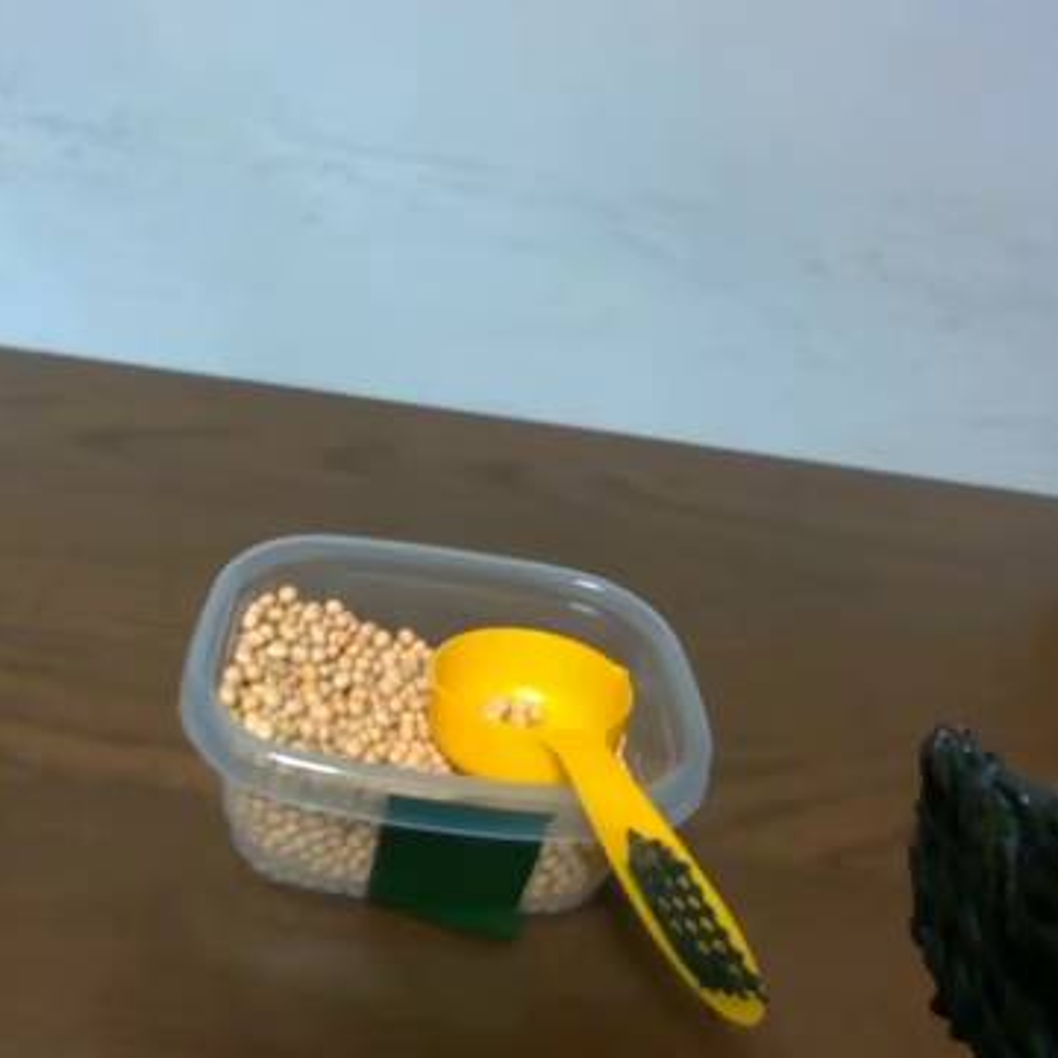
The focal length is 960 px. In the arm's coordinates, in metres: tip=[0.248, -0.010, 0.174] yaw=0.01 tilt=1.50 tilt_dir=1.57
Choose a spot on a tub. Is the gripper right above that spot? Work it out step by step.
Tub: at (330, 789)
Going straight down, the gripper lands: below the image
Offset right in the image ≈ -0.003 m
Offset up in the image ≈ 0.121 m
Image right, in the arm's axes = (cos(yaw), sin(yaw)) = (cos(0.01), sin(0.01)) = (1.000, 0.010)
Image up, in the arm's axes = (-sin(yaw), cos(yaw)) = (-0.010, 1.000)
Move = offset right * image right + offset up * image up = -0.003 * (1.000, 0.010) + 0.121 * (-0.010, 1.000) = (-0.004, 0.121) m
Goal = tip + move = (0.248, -0.010) + (-0.004, 0.121) = (0.244, 0.111) m
Distance to move = sqrt((-0.004)^2 + 0.121^2) = 0.121 m
Lined up (within 0.02 m)? 0.121 >= 0.02, so no
